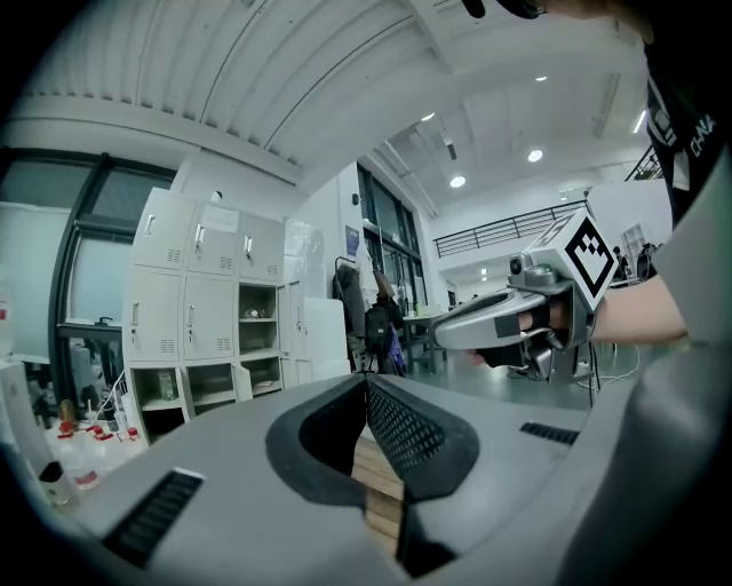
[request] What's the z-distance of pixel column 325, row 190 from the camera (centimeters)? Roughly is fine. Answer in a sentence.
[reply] From the lens, pixel column 325, row 190 is about 231 cm away.
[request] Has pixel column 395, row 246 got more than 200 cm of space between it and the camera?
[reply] yes
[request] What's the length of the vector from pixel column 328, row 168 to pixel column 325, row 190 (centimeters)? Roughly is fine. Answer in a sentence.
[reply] Taking depth into account, pixel column 328, row 168 and pixel column 325, row 190 are 66 cm apart.
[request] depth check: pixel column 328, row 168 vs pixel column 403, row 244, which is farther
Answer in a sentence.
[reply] For pixel column 328, row 168 versus pixel column 403, row 244, the deeper object is pixel column 403, row 244.
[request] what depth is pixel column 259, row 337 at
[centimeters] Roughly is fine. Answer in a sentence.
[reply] The camera sees pixel column 259, row 337 at a depth of 130 cm.
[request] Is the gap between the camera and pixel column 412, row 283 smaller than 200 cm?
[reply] no
